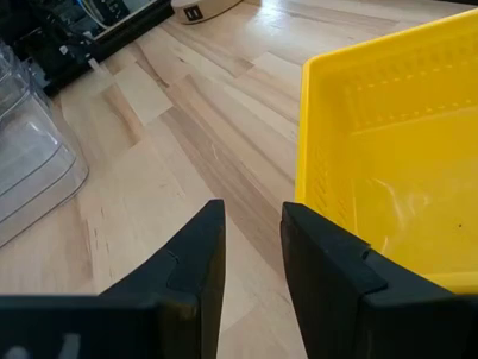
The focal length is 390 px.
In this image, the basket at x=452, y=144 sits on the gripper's right.
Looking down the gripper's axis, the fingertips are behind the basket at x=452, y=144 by 11.1 cm.
